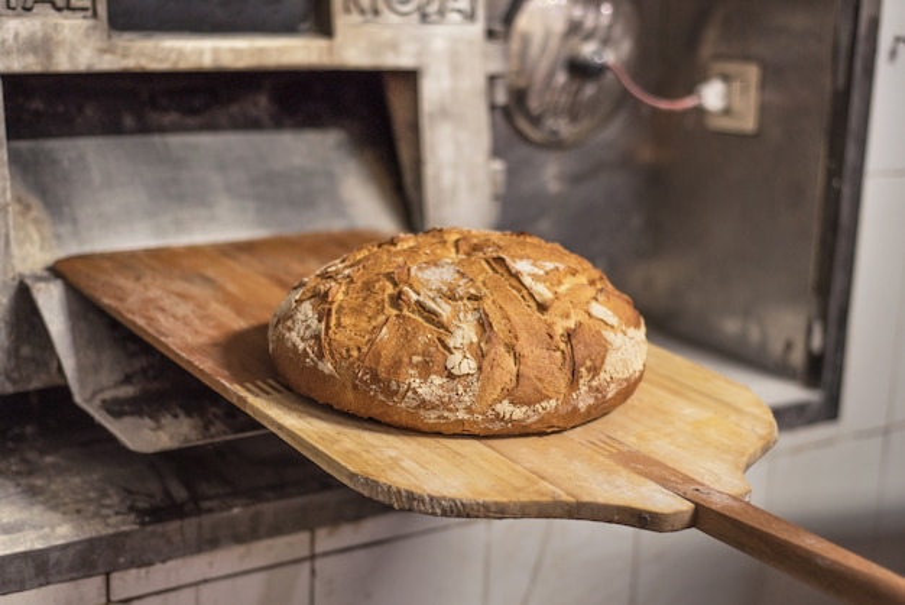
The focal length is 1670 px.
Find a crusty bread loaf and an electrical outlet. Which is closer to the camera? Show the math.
Crusty bread loaf: pixel (460, 336), depth ≈ 123.2 cm
Electrical outlet: pixel (738, 97), depth ≈ 184.1 cm
Compare the depths: 123.2 < 184.1
Closer: crusty bread loaf
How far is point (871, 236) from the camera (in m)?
1.773
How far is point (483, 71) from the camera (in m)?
1.673
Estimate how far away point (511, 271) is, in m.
1.292
